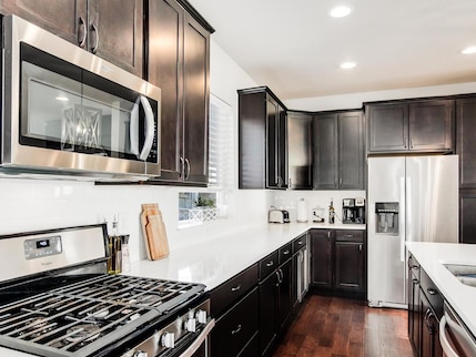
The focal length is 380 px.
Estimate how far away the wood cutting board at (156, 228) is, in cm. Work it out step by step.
Endpoints: (148, 203), (160, 259)
Actual span ≈ 35.7 cm
Span in the image = √((160 - 148)² + (259 - 203)²) = 57 px
Distance = focal length × actual span / span in the image = 380 × 35.7 / 57 = 238.0 cm
